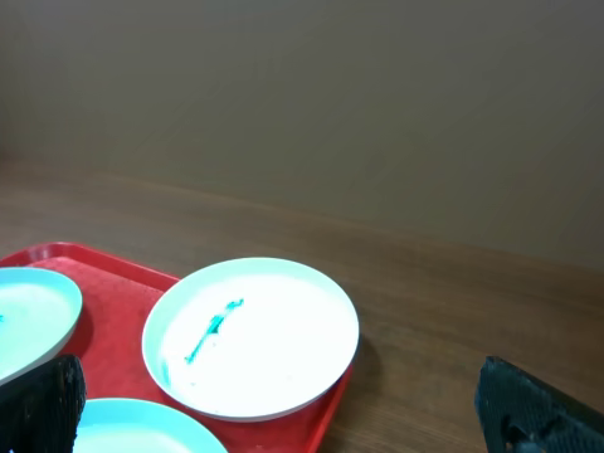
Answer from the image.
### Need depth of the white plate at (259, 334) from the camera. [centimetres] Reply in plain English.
Relative to the camera, the white plate at (259, 334) sits at a depth of 37.4 centimetres.

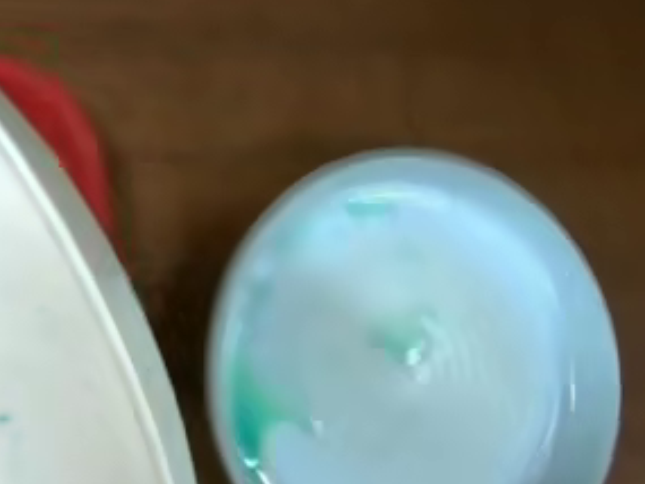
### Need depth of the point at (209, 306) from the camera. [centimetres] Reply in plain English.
Relative to the camera, the point at (209, 306) sits at a depth of 30.4 centimetres.

